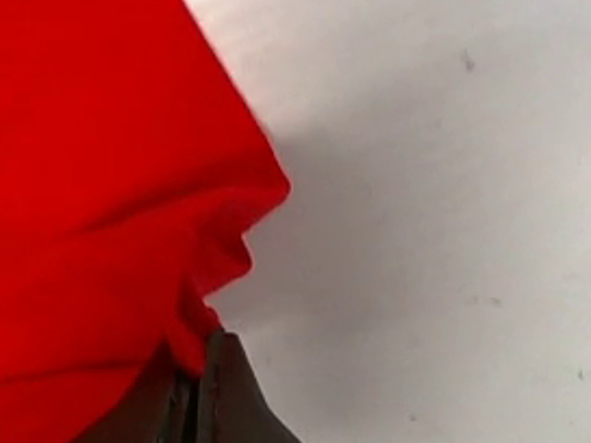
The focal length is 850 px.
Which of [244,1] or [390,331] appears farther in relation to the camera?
[390,331]

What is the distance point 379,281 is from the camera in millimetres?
208

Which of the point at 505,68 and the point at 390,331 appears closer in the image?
the point at 505,68

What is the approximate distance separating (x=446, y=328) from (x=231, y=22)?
0.09 metres

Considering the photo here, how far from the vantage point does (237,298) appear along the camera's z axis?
20.7 centimetres

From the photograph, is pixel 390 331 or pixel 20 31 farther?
pixel 390 331

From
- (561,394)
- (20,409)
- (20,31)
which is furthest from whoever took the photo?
(561,394)

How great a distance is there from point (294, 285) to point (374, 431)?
48 millimetres

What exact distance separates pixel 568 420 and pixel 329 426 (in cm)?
6.3

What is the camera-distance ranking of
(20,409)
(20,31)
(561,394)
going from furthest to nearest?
(561,394), (20,409), (20,31)

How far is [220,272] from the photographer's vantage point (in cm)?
20.1

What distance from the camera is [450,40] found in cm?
18.9

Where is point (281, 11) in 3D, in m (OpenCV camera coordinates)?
(-0.003, -0.045, 0.184)

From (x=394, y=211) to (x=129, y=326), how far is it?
6.8cm

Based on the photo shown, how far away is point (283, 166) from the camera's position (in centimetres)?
19.6

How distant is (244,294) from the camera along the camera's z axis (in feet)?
0.68

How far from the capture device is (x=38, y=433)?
20.1cm

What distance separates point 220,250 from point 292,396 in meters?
0.04

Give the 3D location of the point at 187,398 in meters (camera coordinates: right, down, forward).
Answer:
(-0.014, 0.024, 0.112)

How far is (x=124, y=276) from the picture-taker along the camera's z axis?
19.4 centimetres

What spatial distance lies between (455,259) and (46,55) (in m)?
0.11

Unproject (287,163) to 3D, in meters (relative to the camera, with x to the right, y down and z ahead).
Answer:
(-0.002, -0.013, 0.196)

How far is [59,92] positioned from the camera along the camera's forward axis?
18.4 centimetres
